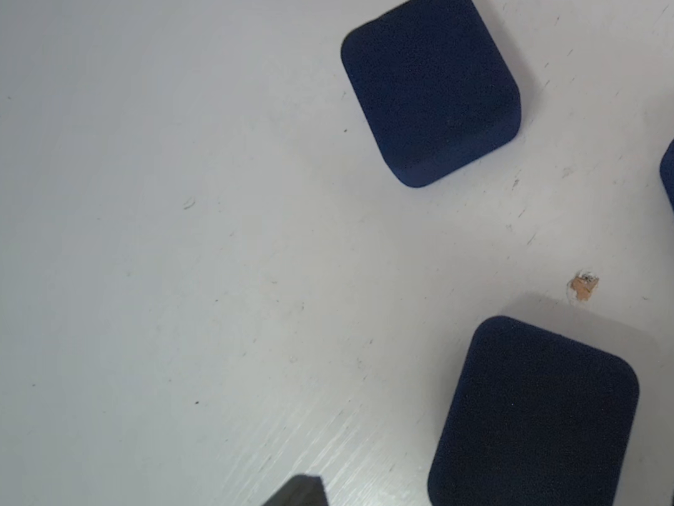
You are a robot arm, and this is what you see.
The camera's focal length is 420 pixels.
Query: From the camera, how far is the spot at pixel <25, 202>?
Options: 867 mm | 461 mm | 130 mm | 245 mm
Result: 245 mm
Query: please estimate depth for the spot at pixel <376, 428>
Options: 707 mm | 156 mm | 332 mm | 73 mm
Result: 156 mm
Query: is the spot at pixel <108, 154> behind the spot at pixel <515, 458> depth-wise
Options: No | Yes
Result: Yes
